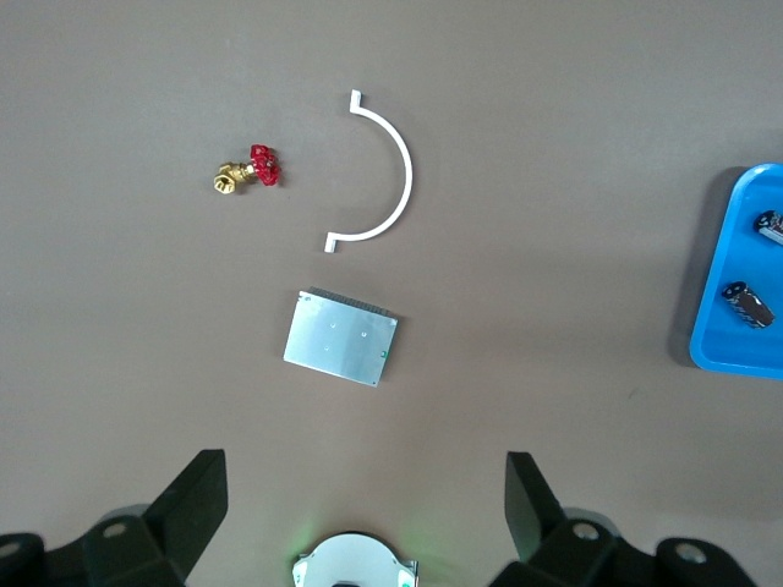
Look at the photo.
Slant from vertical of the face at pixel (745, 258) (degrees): 89
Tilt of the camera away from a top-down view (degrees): 13
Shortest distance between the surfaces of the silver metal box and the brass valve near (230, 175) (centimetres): 14.9
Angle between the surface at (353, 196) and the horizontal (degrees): 0
